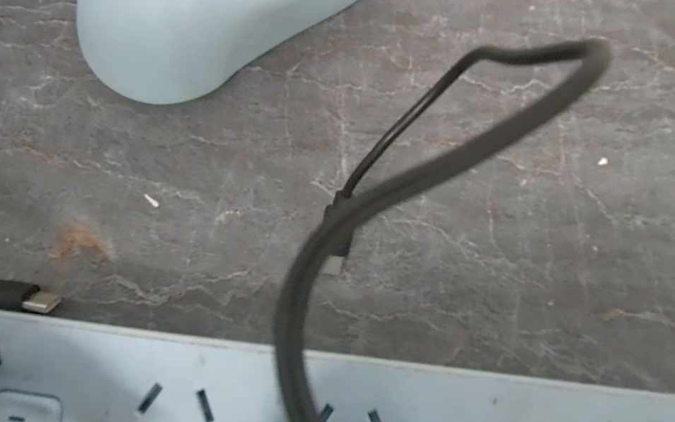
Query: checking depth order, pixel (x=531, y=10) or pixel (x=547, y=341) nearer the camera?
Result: Pixel (x=547, y=341).
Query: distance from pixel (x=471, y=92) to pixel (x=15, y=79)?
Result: Approx. 15.8 centimetres.
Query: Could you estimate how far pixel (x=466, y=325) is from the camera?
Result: Approx. 14.8 centimetres.
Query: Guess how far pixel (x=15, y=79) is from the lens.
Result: Approx. 16.6 centimetres.
